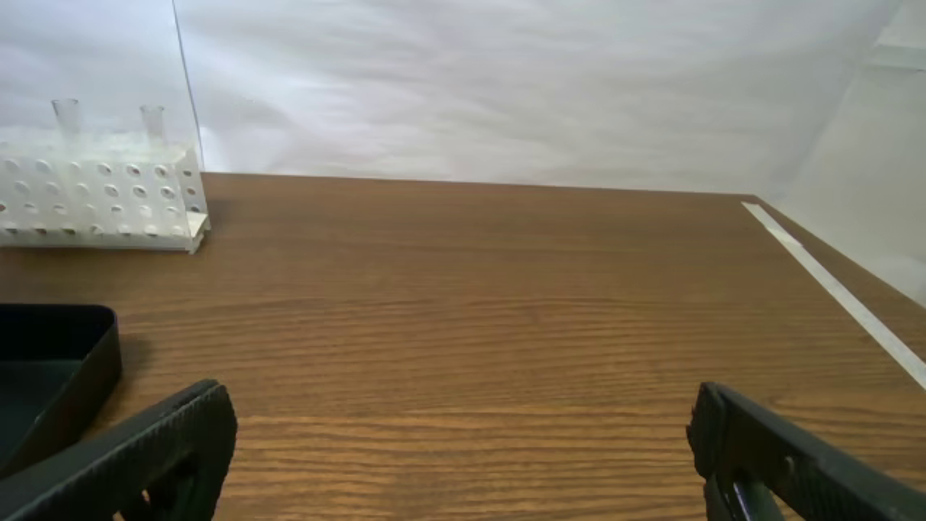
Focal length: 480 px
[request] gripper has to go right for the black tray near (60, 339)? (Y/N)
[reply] N
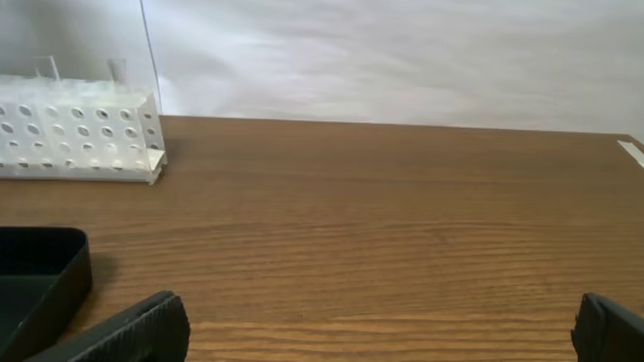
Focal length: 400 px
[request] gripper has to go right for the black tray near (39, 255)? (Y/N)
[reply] N
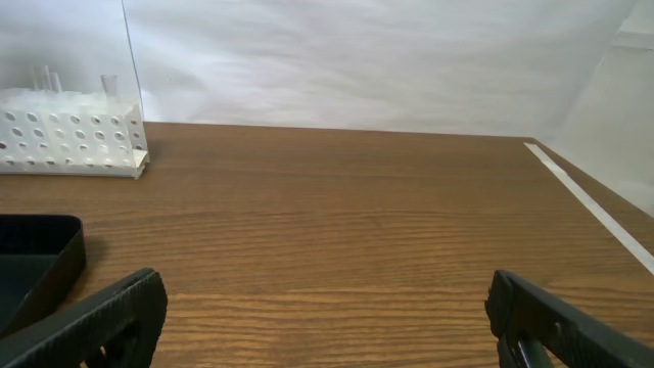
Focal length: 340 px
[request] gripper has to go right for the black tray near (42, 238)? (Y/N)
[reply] N
